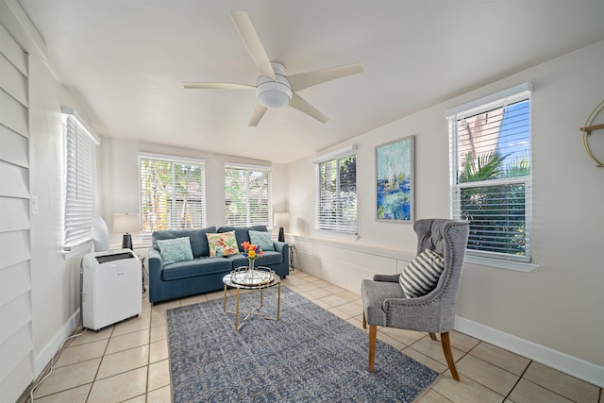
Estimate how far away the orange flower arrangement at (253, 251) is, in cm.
273.4
